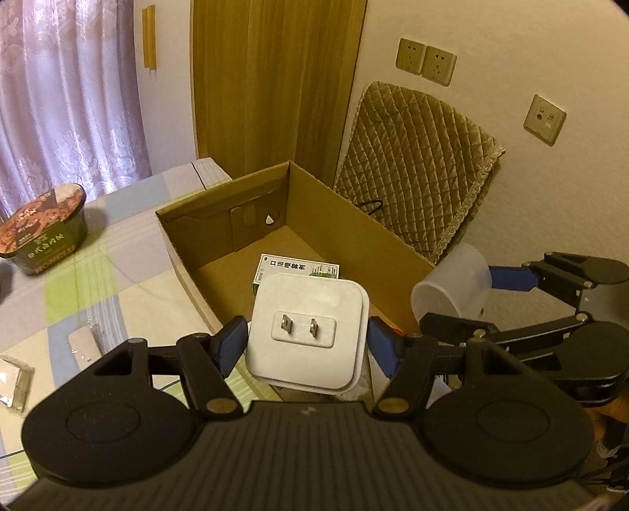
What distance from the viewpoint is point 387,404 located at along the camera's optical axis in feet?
0.201

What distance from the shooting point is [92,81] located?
0.829 m

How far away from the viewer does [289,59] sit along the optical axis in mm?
524

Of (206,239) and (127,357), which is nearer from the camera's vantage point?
(127,357)

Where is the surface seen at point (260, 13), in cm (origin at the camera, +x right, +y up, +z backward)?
(-9.1, 43.9, -40.3)

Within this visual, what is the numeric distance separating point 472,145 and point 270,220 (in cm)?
47.9

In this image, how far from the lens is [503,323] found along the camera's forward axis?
28.78 inches

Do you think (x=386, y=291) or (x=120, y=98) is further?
(x=120, y=98)

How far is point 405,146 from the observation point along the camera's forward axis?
668mm

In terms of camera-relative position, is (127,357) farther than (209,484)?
Yes

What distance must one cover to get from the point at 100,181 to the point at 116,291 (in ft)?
3.810

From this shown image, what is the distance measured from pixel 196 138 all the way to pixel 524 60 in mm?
752

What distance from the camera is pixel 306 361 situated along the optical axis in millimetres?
115

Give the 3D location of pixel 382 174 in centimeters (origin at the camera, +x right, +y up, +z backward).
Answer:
(19.1, 20.4, -74.2)

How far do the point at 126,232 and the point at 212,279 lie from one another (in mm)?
210

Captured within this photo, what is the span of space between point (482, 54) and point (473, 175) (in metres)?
0.292

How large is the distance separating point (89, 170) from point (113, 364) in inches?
58.40

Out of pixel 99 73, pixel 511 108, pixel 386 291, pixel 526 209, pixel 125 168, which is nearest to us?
pixel 386 291

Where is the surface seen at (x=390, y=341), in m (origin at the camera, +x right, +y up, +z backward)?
(0.030, -0.034, -0.104)

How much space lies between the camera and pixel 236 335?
11.5cm

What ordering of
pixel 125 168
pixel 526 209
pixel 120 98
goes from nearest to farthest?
pixel 526 209, pixel 120 98, pixel 125 168

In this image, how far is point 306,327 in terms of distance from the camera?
120mm

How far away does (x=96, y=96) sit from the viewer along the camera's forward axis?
2.919 ft
